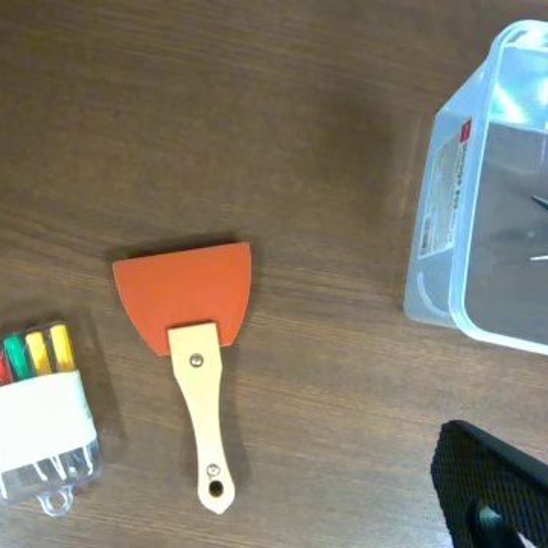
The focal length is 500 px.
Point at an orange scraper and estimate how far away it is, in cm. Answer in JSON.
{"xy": [183, 289], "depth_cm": 35.1}
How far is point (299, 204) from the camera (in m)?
0.37
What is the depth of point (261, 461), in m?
0.35
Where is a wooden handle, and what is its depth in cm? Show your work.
Position in the image: (194, 341)
Edge pixels: (191, 325), (220, 513)
Span in the image = √((220 - 191)² + (513 - 325)²) = 190 px
Real span ≈ 12.9 cm
Distance = focal length × real span / span in the image = 500 × 12.9 / 190 = 33.9 cm
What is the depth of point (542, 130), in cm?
37.3
